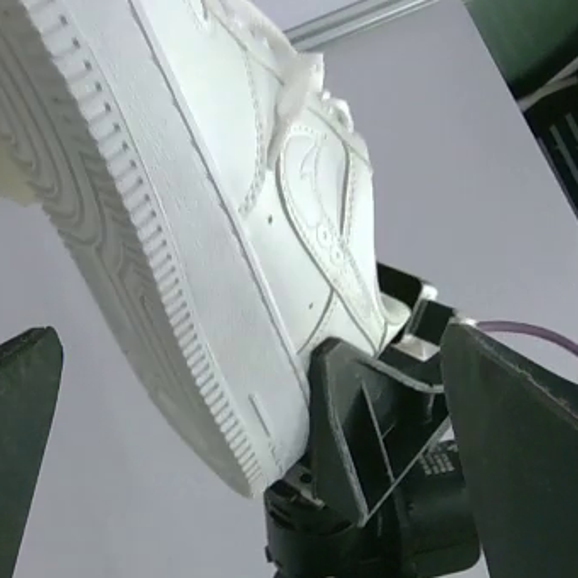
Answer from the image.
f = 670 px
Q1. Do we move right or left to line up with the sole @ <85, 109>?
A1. left

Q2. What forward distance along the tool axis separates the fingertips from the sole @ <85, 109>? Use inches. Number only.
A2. 1.3

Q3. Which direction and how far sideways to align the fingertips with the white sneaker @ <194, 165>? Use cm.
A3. left 1.4

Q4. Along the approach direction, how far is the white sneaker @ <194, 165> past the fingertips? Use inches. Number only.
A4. 1.7

